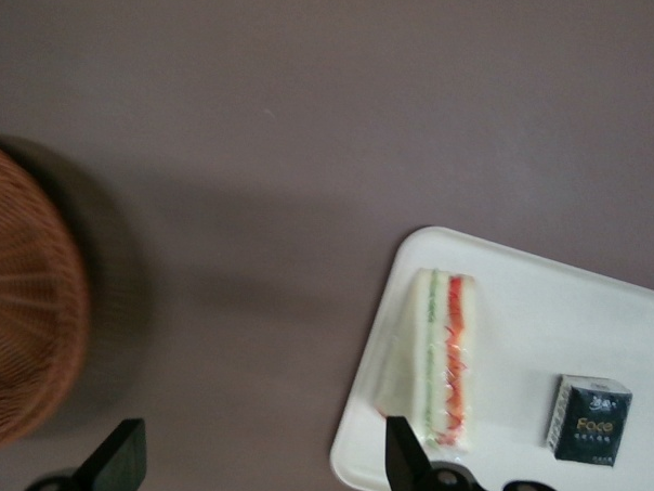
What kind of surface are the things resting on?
A plain, smooth greyish-brown surface
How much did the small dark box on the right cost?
I can't tell its price from the photo.
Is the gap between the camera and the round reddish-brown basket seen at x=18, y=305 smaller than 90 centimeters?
yep
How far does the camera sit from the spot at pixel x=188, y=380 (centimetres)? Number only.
40.1
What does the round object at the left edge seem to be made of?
Woven wicker or rattan
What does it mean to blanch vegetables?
Boil them briefly, then cool in ice water
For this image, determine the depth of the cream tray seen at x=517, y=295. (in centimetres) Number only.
37.5
